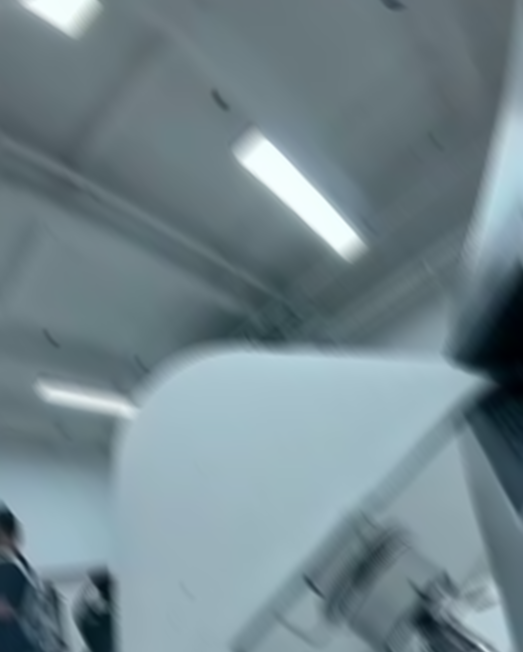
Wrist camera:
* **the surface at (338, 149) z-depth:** 2.9m.
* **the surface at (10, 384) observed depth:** 3.3m.
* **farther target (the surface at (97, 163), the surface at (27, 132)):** The surface at (97, 163).
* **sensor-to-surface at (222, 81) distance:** 2.3m.
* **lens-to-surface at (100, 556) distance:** 3.3m.
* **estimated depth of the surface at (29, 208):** 2.2m.
